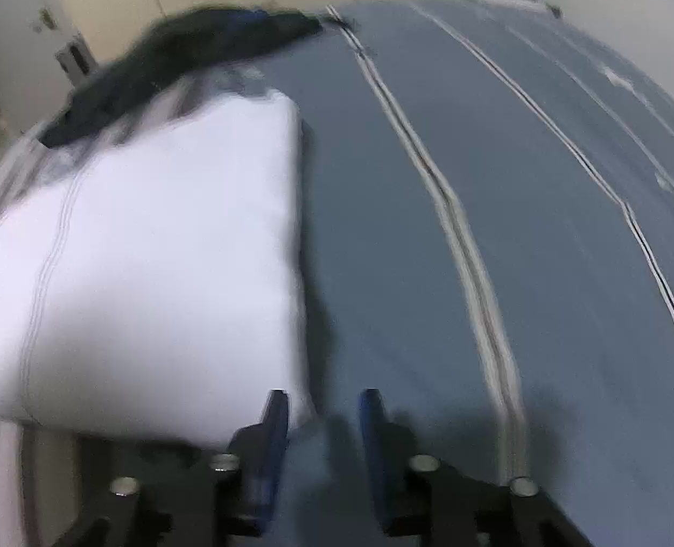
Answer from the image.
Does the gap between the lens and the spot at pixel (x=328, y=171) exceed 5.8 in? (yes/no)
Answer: yes
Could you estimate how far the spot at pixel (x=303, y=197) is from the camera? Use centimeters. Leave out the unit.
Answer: 23.7
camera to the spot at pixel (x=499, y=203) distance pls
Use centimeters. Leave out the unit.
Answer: 21.4
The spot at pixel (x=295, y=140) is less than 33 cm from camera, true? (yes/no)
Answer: yes
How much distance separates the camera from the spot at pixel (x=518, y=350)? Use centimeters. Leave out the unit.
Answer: 15.7
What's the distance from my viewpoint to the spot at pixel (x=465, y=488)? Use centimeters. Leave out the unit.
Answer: 6.2
